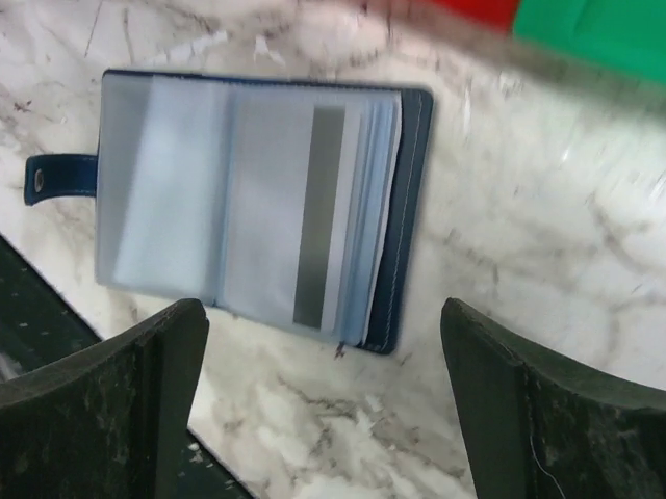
The camera's distance to the surface at (324, 409) comes out to 7.8 inches.
Of the two, the surface at (466, 360) and the surface at (220, 202), the farther is the surface at (220, 202).
Along the camera's viewing axis, the surface at (75, 105) is 9.2 inches out.
Given the surface at (141, 282) and the surface at (429, 82), the farther one from the lens is the surface at (141, 282).
Seen from the camera, the surface at (404, 420) lies at a depth of 7.3 inches.
distance from the surface at (141, 282) to the surface at (429, 82) is roughly 6.0 inches
Straight-line distance, the surface at (466, 360) to the surface at (404, 420): 3.0 inches.
